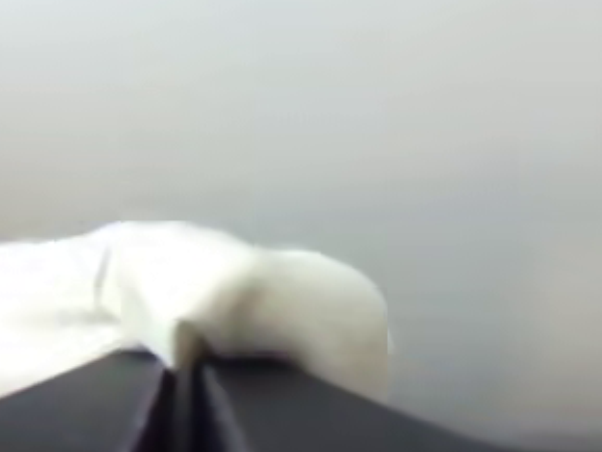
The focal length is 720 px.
Assess if the point at (67, 396) is at a larger distance from the camera than the point at (13, 65). Yes or no?
Answer: no
Assess if the point at (40, 173) is at a larger distance from the camera than the point at (259, 382). Yes or no?
Answer: yes
What is the distance between the camera and the point at (521, 244)?
Answer: 644 mm
The point at (67, 396) to the point at (563, 328), how far?
Answer: 676 mm
How far is the point at (563, 328) from me, looking through this camera?
Answer: 676 mm
Camera-to-point at (580, 403) range?
Answer: 716 mm
Please compute the straight-line distance between the point at (40, 173) and the point at (521, 244).
Answer: 568 mm
